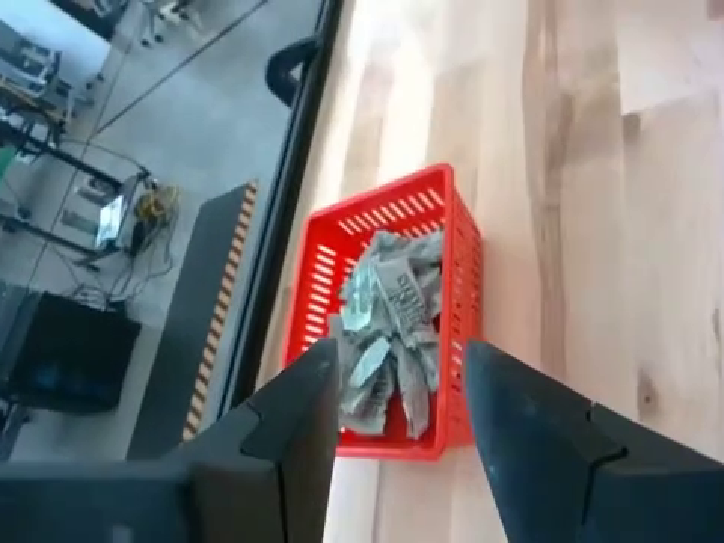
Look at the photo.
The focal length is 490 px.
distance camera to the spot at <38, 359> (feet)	7
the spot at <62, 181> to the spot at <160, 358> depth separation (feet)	5
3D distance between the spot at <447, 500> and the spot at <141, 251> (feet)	10
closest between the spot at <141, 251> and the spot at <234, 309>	spot at <234, 309>
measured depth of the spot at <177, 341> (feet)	7
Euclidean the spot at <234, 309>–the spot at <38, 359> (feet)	3
